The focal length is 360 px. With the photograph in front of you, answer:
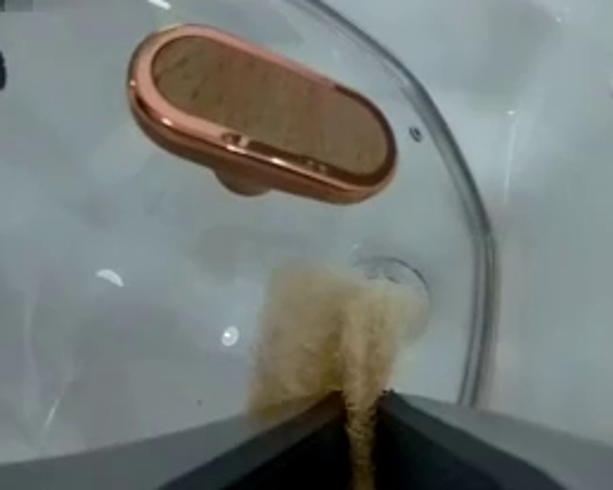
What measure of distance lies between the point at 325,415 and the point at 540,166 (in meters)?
0.187

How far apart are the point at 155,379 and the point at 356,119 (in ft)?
0.670

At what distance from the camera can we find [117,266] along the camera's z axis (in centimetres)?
23.1

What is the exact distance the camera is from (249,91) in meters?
0.087

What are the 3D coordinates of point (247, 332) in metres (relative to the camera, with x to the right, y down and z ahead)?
(-0.038, 0.056, 0.228)

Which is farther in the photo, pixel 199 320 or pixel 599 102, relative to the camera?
pixel 199 320

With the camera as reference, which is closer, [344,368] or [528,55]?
[344,368]

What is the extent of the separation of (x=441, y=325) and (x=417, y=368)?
30mm

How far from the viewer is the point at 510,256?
0.197 meters

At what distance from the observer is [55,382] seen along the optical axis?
0.687 ft

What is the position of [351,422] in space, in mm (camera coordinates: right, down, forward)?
(13, 56, 105)

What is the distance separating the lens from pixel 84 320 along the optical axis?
0.725 ft

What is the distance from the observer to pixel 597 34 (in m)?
0.136

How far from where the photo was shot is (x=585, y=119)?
5.64 inches

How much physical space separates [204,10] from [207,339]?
0.217 m

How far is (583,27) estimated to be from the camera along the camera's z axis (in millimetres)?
151

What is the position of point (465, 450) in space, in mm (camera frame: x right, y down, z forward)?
(33, 46, 68)

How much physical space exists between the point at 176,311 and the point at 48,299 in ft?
0.285

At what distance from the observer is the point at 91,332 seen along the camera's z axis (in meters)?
0.221

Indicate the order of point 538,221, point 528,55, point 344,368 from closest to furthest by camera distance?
point 344,368 → point 538,221 → point 528,55

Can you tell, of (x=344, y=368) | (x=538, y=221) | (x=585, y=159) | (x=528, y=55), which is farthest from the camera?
(x=528, y=55)

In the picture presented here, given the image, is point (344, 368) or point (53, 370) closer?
point (344, 368)

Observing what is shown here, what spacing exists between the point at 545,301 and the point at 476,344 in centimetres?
5.5
